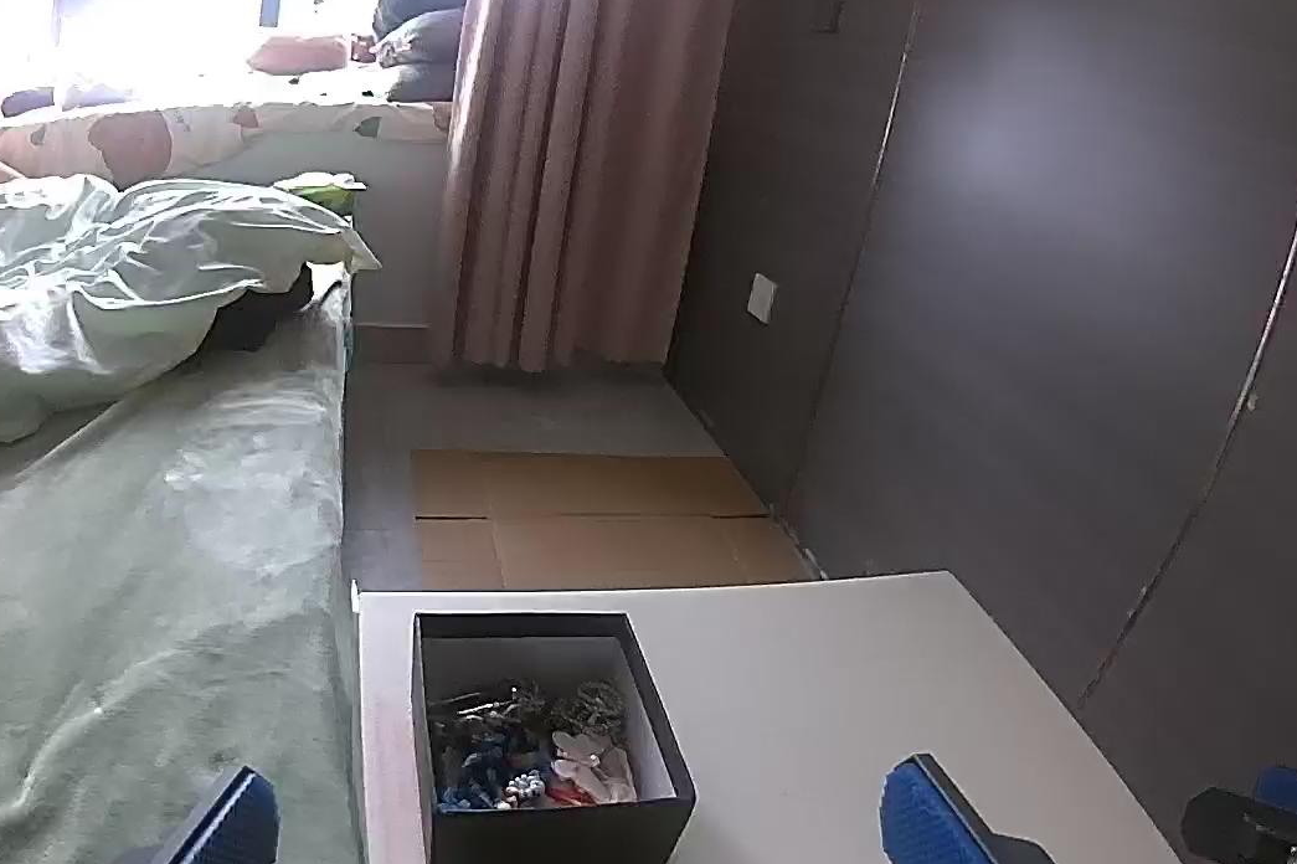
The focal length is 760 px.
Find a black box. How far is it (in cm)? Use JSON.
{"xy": [480, 852], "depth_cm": 27.7}
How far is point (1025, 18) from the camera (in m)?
0.72
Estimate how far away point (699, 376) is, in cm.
180.2
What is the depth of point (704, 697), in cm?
42.2
